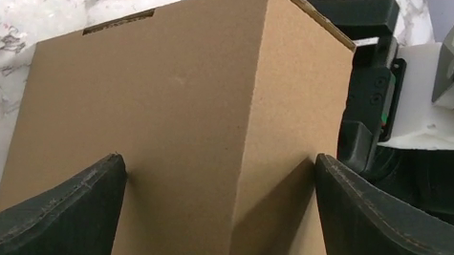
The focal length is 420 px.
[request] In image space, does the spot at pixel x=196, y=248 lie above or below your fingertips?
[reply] below
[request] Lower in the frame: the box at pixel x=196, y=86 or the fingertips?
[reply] the fingertips
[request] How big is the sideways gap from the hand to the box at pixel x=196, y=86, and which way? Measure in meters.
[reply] 0.007 meters left
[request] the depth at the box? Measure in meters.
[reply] approx. 0.138 meters
